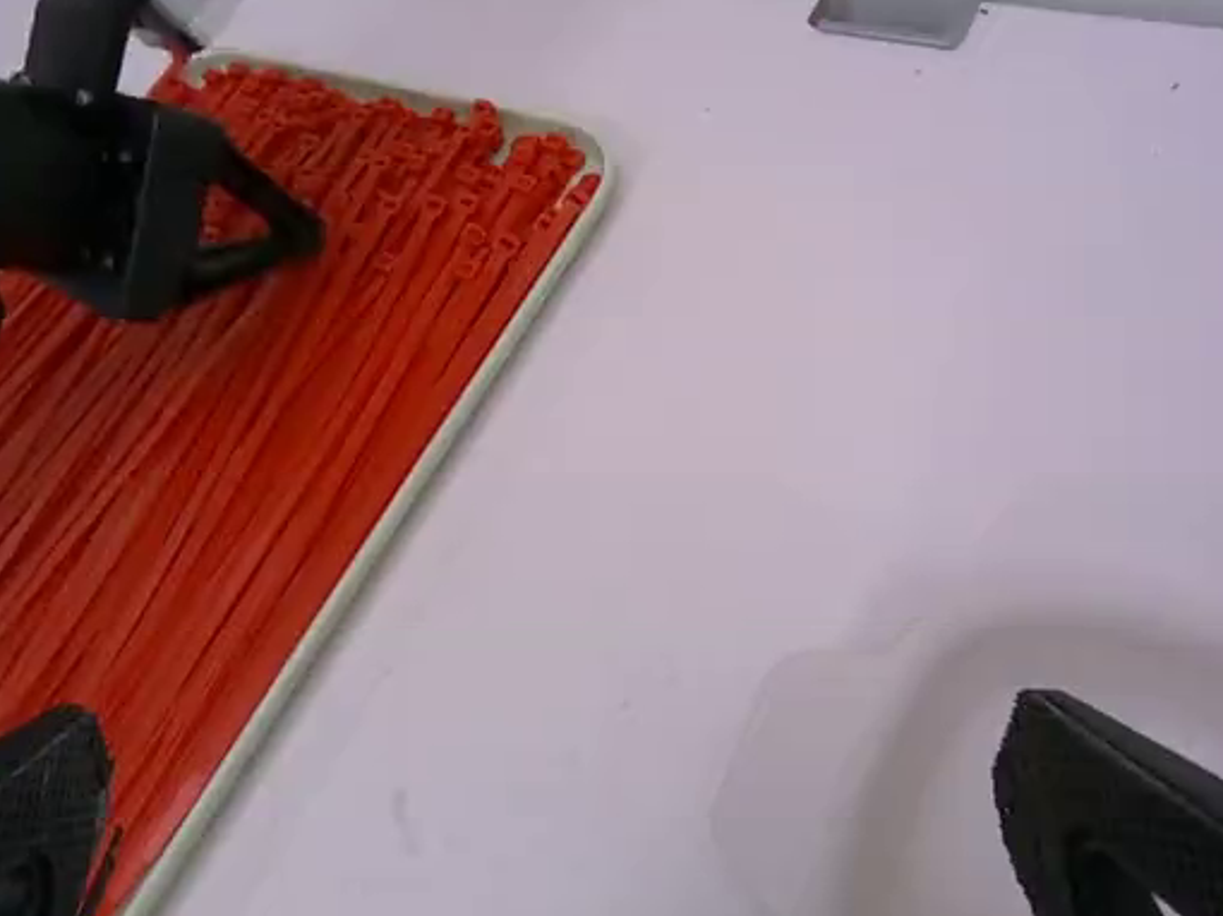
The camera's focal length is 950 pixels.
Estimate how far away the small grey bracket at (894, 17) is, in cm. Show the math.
Real size ≈ 6.5 cm
Edge pixels: (814, 10), (970, 25)
Size in the image = √((970 − 814)² + (25 − 10)²) = 157 px
Distance = focal length × real size / size in the image = 950 × 6.5 / 157 = 39.3 cm
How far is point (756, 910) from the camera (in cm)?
23.8
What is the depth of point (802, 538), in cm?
28.6
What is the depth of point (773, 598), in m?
0.279
